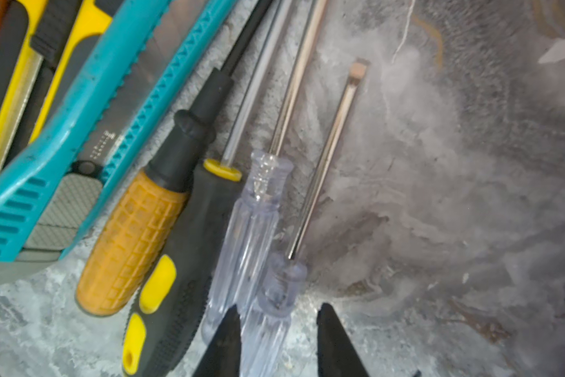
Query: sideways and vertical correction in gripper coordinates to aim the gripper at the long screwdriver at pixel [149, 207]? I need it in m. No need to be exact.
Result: Left by 0.04 meters, up by 0.03 meters.
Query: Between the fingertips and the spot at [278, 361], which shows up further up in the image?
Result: The fingertips.
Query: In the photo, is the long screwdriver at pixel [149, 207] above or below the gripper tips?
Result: Above.
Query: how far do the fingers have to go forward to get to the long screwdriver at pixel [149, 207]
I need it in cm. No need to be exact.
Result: 2 centimeters.
